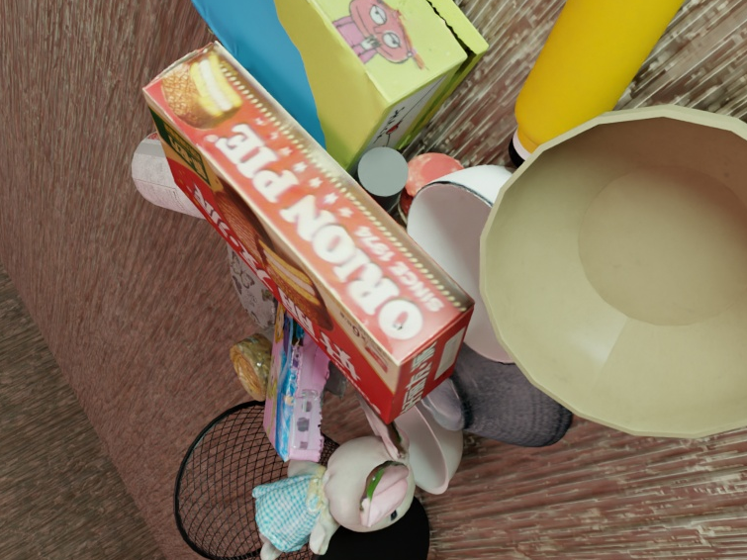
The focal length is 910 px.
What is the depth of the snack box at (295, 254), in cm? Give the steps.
Edge pixels: (170, 64), (446, 379)
Actual size ≈ 26.0 cm
Apparent size = sqrt((446 - 170)^2 + (379 - 64)^2) = 419 px
Depth = focal length * actual size / apparent size = 910 * 26.0 / 419 = 56.5 cm
